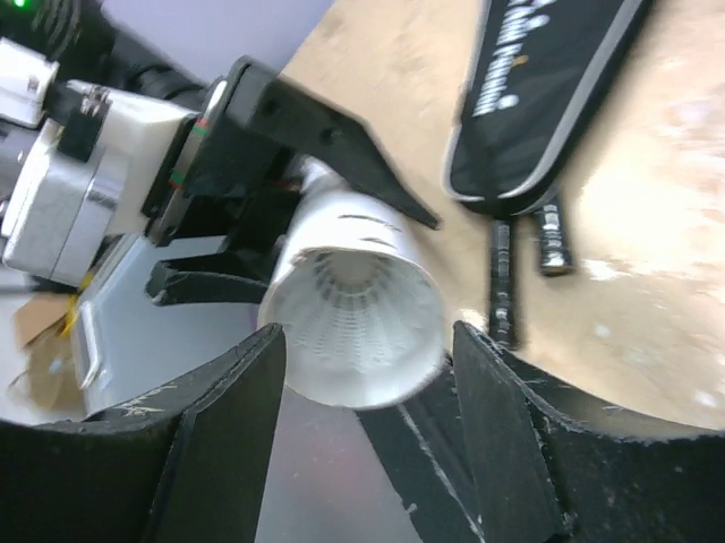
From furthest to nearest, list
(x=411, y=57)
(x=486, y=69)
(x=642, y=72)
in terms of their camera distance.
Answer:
(x=411, y=57)
(x=486, y=69)
(x=642, y=72)

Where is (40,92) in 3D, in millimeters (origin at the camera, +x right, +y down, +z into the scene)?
(-96, -54, 127)

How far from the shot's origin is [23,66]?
0.413 feet

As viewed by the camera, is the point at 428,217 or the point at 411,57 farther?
the point at 411,57

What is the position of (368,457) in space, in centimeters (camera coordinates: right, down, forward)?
(-0.3, 17.1, 42.2)

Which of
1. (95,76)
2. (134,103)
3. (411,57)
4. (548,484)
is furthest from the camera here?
(411,57)

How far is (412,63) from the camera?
1.705ft

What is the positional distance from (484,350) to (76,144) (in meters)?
0.134

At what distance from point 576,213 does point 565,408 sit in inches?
13.11

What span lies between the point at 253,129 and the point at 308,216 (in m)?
0.042

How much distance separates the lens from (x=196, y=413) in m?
0.075

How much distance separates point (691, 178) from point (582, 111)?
0.093 m

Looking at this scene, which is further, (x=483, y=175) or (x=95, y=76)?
(x=483, y=175)

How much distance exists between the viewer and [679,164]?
0.333 meters

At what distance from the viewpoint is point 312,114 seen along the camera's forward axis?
18.9cm

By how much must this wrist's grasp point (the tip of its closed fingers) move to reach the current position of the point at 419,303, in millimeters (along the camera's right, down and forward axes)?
(19, -8, 18)

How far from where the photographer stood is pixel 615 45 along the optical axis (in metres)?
0.347

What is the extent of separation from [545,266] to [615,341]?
0.075 m

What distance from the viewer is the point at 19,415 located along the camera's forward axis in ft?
7.025

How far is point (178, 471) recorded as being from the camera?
0.223 feet

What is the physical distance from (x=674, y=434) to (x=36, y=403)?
9.021ft

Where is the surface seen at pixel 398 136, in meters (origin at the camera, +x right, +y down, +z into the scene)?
(0.030, -0.162, 0.508)

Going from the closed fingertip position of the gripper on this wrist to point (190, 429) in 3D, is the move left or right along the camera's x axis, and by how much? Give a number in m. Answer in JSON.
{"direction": "left", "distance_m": 0.028}

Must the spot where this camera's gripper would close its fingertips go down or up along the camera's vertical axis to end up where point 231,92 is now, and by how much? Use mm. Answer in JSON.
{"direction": "up", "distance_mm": 90}

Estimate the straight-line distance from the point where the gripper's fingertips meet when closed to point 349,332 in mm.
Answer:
32

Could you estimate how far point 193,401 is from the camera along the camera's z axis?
0.268 feet

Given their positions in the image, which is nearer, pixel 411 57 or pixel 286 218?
pixel 286 218
